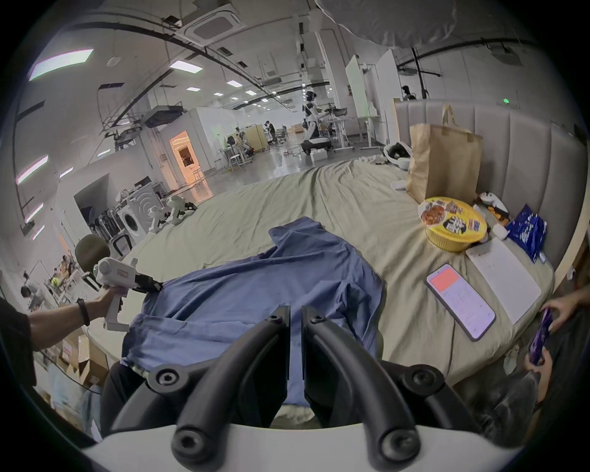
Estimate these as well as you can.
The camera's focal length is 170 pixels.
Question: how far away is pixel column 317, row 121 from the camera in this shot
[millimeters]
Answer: about 3451 mm

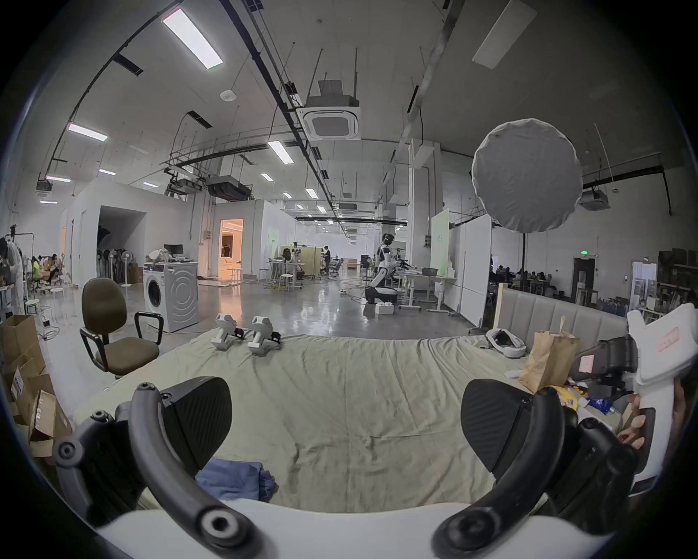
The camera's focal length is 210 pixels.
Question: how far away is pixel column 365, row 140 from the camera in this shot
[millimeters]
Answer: about 5808 mm

